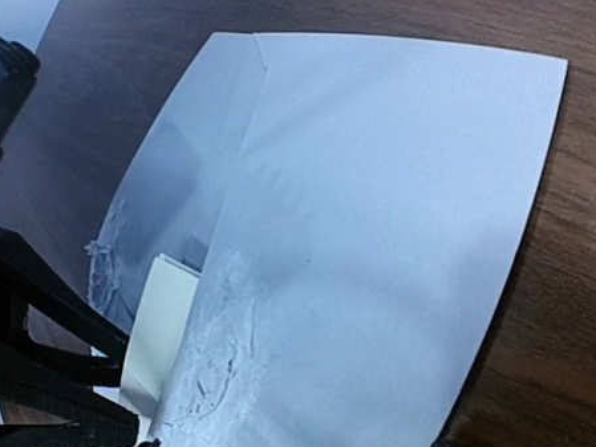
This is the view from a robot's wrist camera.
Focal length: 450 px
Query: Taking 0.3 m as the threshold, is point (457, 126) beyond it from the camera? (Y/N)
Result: N
